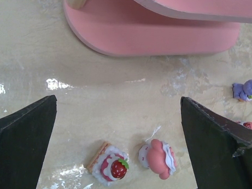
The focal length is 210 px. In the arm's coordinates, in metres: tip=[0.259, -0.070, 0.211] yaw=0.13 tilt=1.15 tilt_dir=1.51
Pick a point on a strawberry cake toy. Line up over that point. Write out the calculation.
Strawberry cake toy: at (112, 165)
Going straight down, the gripper lands at: (71, 113)
Error right in the picture ~ 0.048 m
Error up in the picture ~ -0.068 m
Picture right, in the arm's axes = (cos(yaw), sin(yaw)) = (cos(0.13), sin(0.13)) = (0.992, 0.130)
Picture up, in the arm's axes = (-sin(yaw), cos(yaw)) = (-0.130, 0.992)
Move = error right * picture right + error up * picture up = 0.048 * (0.992, 0.130) + (-0.068) * (-0.130, 0.992) = (0.056, -0.061) m
Goal = tip + move = (0.259, -0.070) + (0.056, -0.061) = (0.315, -0.131) m
Length of the move = sqrt(0.056**2 + (-0.061)**2) = 0.083 m
Already lined up (within 0.02 m)? 0.083 >= 0.02, so no
